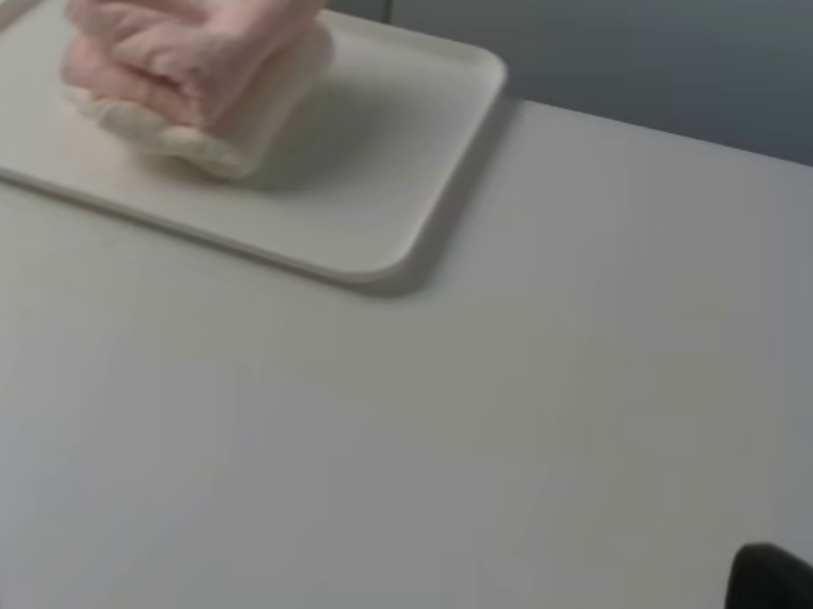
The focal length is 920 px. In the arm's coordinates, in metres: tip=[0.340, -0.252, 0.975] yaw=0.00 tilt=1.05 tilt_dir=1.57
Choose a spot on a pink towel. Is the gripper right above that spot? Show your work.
Pink towel: pixel (192, 28)
Spot straight below the gripper: below the image
Error right in the image ≈ -0.076 m
Error up in the image ≈ 0.385 m
Image right, in the arm's axes = (cos(yaw), sin(yaw)) = (cos(0.00), sin(0.00)) = (1.000, 0.000)
Image up, in the arm's axes = (-sin(yaw), cos(yaw)) = (0.000, 1.000)
Move = error right × image right + error up × image up = -0.076 × (1.000, 0.000) + 0.385 × (0.000, 1.000) = (-0.076, 0.385) m
Target = tip + move = (0.340, -0.252) + (-0.076, 0.385) = (0.264, 0.133) m
Length of the move = √((-0.076)² + 0.385²) = 0.392 m
Lined up (within 0.02 m)? 0.392 ≥ 0.02, so no
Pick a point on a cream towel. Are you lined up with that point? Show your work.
Cream towel: pixel (221, 140)
Spot straight below the gripper: below the image
Error right in the image ≈ -0.062 m
Error up in the image ≈ 0.346 m
Image right, in the arm's axes = (cos(yaw), sin(yaw)) = (cos(0.00), sin(0.00)) = (1.000, 0.000)
Image up, in the arm's axes = (-sin(yaw), cos(yaw)) = (0.000, 1.000)
Move = error right × image right + error up × image up = -0.062 × (1.000, 0.000) + 0.346 × (0.000, 1.000) = (-0.062, 0.346) m
Target = tip + move = (0.340, -0.252) + (-0.062, 0.346) = (0.278, 0.094) m
Length of the move = √((-0.062)² + 0.346²) = 0.352 m
Lined up (within 0.02 m)? 0.352 ≥ 0.02, so no
